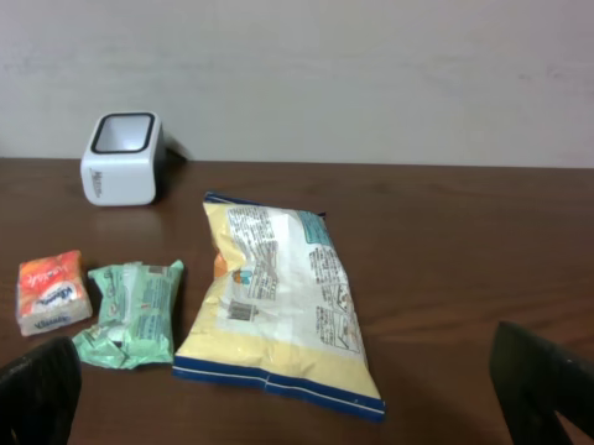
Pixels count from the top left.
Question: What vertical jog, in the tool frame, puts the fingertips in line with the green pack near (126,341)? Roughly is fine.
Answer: Down 12 cm

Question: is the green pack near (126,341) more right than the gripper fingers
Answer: No

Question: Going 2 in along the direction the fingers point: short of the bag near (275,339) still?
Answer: Yes

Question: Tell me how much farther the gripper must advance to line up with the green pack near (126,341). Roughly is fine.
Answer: 14 cm

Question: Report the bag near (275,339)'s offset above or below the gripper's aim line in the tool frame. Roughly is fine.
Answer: Down 10 cm

